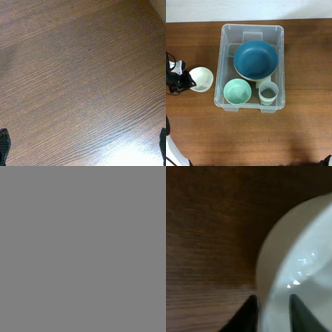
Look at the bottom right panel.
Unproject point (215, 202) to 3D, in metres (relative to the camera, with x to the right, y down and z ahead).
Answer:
(-0.018, -0.026, 0.087)

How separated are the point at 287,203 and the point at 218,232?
4.8 cm

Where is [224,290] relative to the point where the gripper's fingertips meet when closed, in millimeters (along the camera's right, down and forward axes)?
(-32, -6, 13)

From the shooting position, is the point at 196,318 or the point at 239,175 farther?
the point at 196,318

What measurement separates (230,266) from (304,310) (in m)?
0.054

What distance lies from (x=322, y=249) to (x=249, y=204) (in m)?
0.059

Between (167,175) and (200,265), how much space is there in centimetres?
4.9

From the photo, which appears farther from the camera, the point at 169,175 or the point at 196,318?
the point at 196,318

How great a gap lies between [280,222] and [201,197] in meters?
0.048

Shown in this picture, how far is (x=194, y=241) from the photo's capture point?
0.300 ft

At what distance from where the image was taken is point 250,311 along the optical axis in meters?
0.073

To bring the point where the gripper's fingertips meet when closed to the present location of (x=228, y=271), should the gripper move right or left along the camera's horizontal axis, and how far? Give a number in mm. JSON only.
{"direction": "left", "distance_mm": 29}

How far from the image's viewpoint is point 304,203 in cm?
9.6

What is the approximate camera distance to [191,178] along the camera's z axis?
0.081 m

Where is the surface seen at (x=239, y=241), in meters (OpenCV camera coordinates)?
(-0.006, -0.005, 0.097)

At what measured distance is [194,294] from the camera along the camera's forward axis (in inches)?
4.05

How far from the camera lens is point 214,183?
83 mm

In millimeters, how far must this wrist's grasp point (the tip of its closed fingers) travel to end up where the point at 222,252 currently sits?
45

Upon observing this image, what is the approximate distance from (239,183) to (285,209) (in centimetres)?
3.3

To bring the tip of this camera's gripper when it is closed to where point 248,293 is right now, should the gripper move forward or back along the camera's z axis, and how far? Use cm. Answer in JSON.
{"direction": "forward", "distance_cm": 1.9}

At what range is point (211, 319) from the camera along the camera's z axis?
11.3 centimetres

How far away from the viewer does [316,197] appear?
9.8 cm

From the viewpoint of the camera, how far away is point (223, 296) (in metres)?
0.109

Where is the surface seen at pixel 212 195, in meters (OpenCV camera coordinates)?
(-0.019, -0.029, 0.085)
